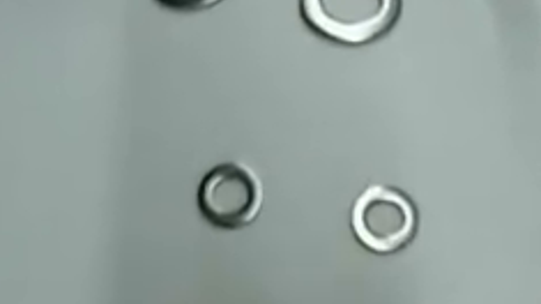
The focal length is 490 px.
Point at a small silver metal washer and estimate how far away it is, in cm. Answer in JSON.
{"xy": [231, 173], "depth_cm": 14.3}
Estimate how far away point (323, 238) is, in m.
0.136
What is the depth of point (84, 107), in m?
0.152
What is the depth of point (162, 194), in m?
0.141
